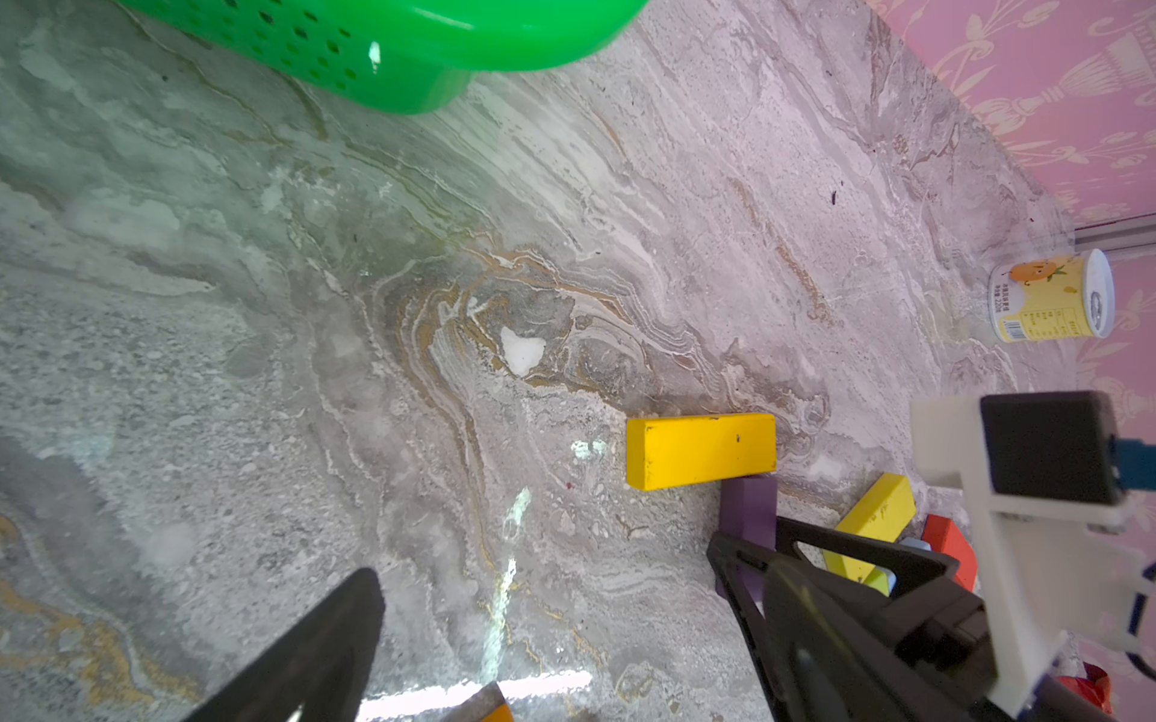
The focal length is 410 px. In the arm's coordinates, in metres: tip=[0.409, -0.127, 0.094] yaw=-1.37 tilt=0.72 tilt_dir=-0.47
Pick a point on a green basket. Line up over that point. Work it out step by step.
Green basket: at (487, 36)
Spot straight below the gripper: (480, 501)
Offset right in the image ≈ -0.027 m
Offset up in the image ≈ 0.104 m
Image right, in the arm's axes = (cos(yaw), sin(yaw)) = (cos(-1.37), sin(-1.37)) = (0.199, -0.980)
Image up, in the arm's axes = (-sin(yaw), cos(yaw)) = (0.980, 0.199)
Move = offset right * image right + offset up * image up = -0.027 * (0.199, -0.980) + 0.104 * (0.980, 0.199) = (0.097, 0.047) m
Goal = tip + move = (0.409, -0.127) + (0.097, 0.047) = (0.506, -0.080) m
Distance to move = sqrt(0.097^2 + 0.047^2) = 0.108 m
Lined up before moving (within 0.02 m)? 0.108 >= 0.02, so no
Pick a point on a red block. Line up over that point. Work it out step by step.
Red block: at (941, 532)
Spot straight below the gripper: (480, 501)
Offset right in the image ≈ 0.354 m
Offset up in the image ≈ -0.062 m
Image right, in the arm's axes = (cos(yaw), sin(yaw)) = (cos(-1.37), sin(-1.37)) = (0.199, -0.980)
Image up, in the arm's axes = (-sin(yaw), cos(yaw)) = (0.980, 0.199)
Move = offset right * image right + offset up * image up = 0.354 * (0.199, -0.980) + (-0.062) * (0.980, 0.199) = (0.010, -0.359) m
Goal = tip + move = (0.409, -0.127) + (0.010, -0.359) = (0.419, -0.486) m
Distance to move = sqrt(0.010^2 + (-0.359)^2) = 0.359 m
Lined up before moving (within 0.02 m)? 0.359 >= 0.02, so no
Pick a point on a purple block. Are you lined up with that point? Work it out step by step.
Purple block: at (748, 505)
Spot straight below the gripper: (480, 501)
Offset right in the image ≈ 0.137 m
Offset up in the image ≈ -0.015 m
Image right, in the arm's axes = (cos(yaw), sin(yaw)) = (cos(-1.37), sin(-1.37)) = (0.199, -0.980)
Image up, in the arm's axes = (-sin(yaw), cos(yaw)) = (0.980, 0.199)
Move = offset right * image right + offset up * image up = 0.137 * (0.199, -0.980) + (-0.015) * (0.980, 0.199) = (0.013, -0.137) m
Goal = tip + move = (0.409, -0.127) + (0.013, -0.137) = (0.422, -0.264) m
Distance to move = sqrt(0.013^2 + (-0.137)^2) = 0.138 m
Lined up (within 0.02 m)? 0.138 >= 0.02, so no
